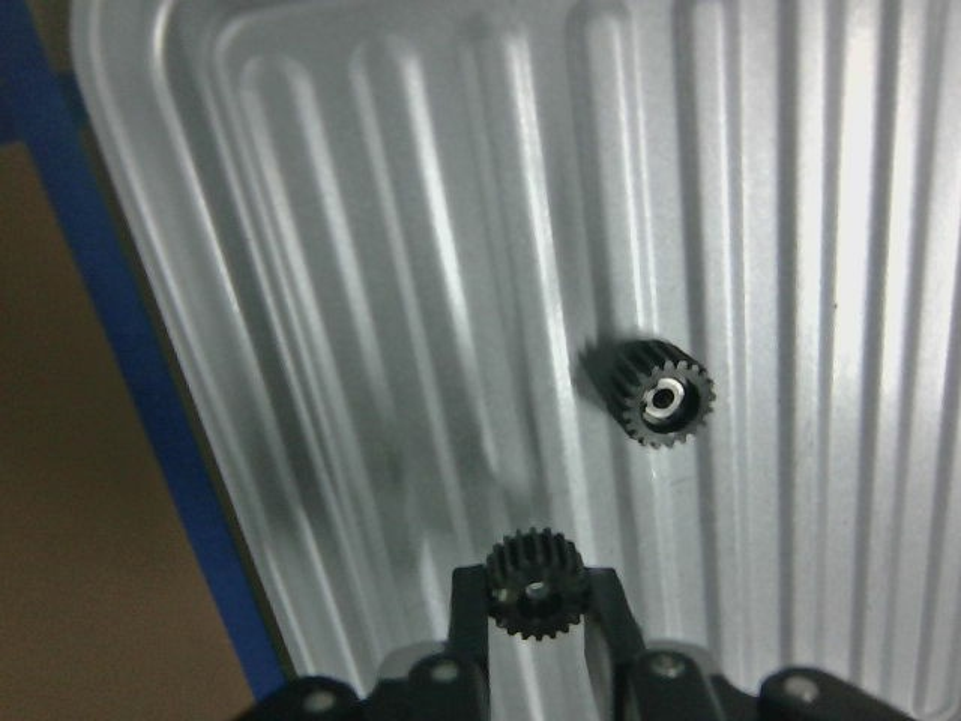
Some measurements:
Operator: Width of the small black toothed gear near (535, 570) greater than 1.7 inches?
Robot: no
